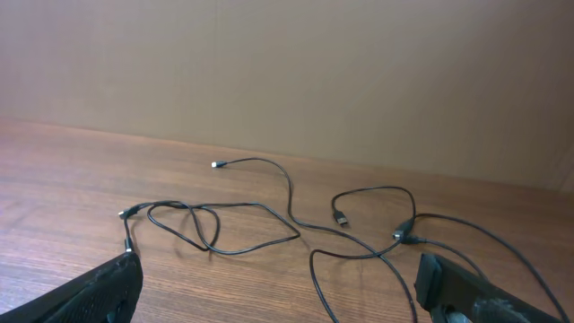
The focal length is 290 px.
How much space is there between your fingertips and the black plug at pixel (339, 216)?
0.360 m in a straight line.
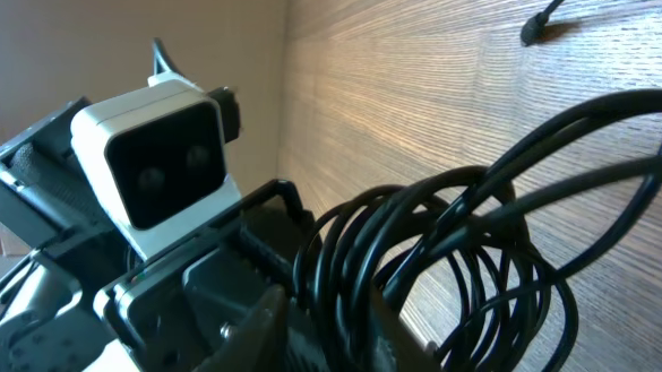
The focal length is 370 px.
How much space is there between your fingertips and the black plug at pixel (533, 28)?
0.184 m in a straight line.
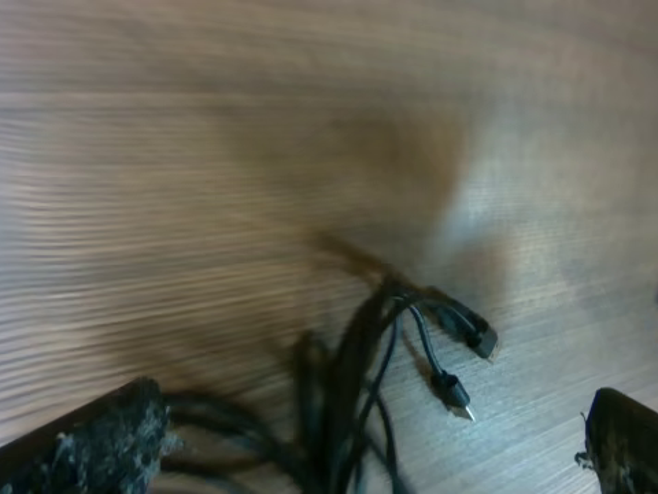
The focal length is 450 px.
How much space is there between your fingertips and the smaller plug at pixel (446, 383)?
0.135 m in a straight line.
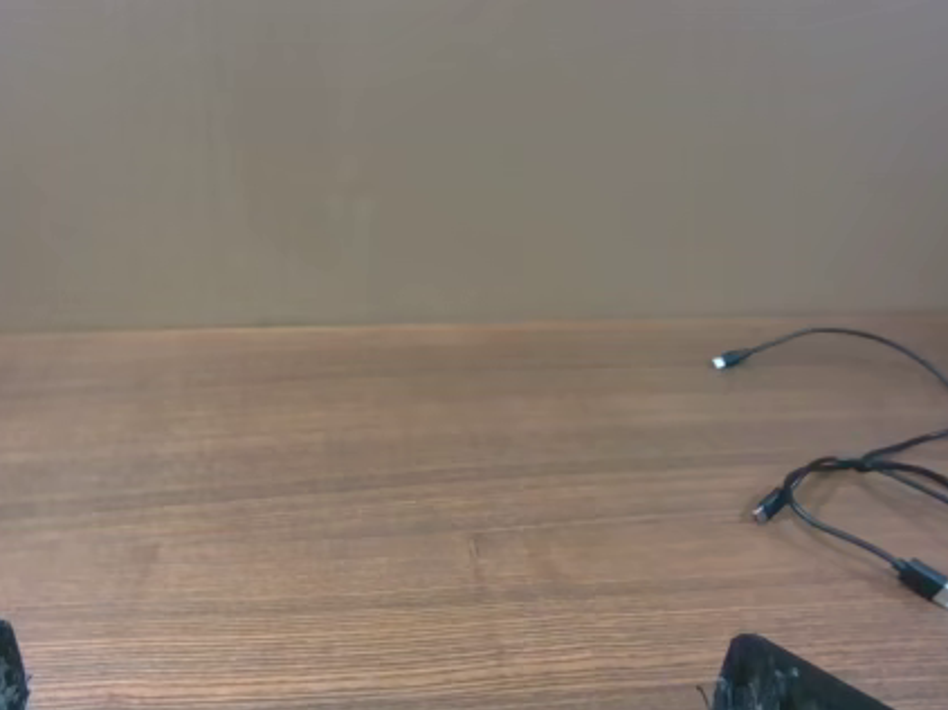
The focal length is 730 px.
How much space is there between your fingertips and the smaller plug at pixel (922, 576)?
0.362 m in a straight line.
